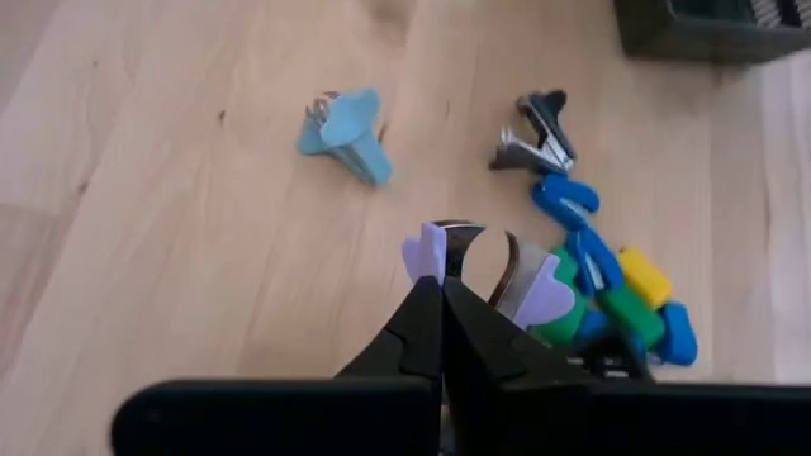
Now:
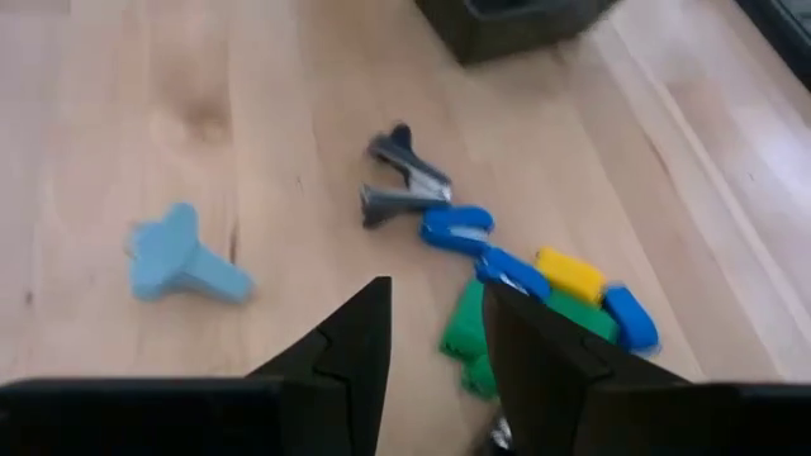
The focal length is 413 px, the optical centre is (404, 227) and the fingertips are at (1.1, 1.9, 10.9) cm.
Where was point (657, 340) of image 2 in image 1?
[693, 358]
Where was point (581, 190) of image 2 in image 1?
[681, 210]
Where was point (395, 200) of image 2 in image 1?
[528, 155]
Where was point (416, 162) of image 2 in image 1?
[554, 129]
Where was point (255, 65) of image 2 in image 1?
out of view
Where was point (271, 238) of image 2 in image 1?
[412, 144]
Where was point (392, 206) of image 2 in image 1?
[522, 158]
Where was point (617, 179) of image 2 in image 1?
[718, 213]
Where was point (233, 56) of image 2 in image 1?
out of view
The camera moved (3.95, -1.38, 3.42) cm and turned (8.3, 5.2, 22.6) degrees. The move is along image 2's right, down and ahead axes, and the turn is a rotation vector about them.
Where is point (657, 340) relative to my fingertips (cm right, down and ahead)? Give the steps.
Same point in image 1: (693, 358)
Lens distortion: small
Corrected for the turn = (693, 358) rotated by (-8.3, -5.2, -22.6) degrees = (688, 301)
Shift in y = 301 − 340 = -39 px
Pixels from centre = 301 − 227 = 74 px
Depth = (focal length × move down − pixels from centre × move ahead) / shift = (413 × (-1.38) − 74 × 3.42) / (-39) = (-569.94 − 253.08) / (-39) = -823.02 / (-39) = 21.1 cm
Right of the camera ≈ 13.1 cm
Down from the camera ≈ 5.8 cm
Offset = (right, down, depth) − fingertips = (13.1, 5.8, 21.1) − (1.1, 1.9, 10.9) = (12.0, 3.9, 10.2) cm
Between the fingers? no
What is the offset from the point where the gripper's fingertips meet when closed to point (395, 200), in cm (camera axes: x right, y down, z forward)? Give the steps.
Same point in image 1: (528, 155)
Lens distortion: small
Corrected for the turn = (528, 155) rotated by (-8.3, -5.2, -22.6) degrees = (463, 182)
Shift in x = 463 − 395 = 68 px
Pixels from centre = 463 − 404 = 59 px
Depth = (focal length × move right − pixels from centre × move ahead) / shift = (413 × 3.95 − 59 × 3.42) / 68 = (1631.35 − 201.78) / 68 = 1429.57 / 68 = 21.0 cm
Right of the camera = (x − centre x) × depth / focal length = (395 − 404) × 21.0 / 413 = -0.5 cm
Down from the camera = (y − centre y) × depth / focal length = (200 − 227) × 21.0 / 413 = -1.4 cm
Offset = (right, down, depth) − fingertips = (-0.5, -1.4, 21.0) − (1.1, 1.9, 10.9) = (-1.6, -3.3, 10.1) cm
Between the fingers? no
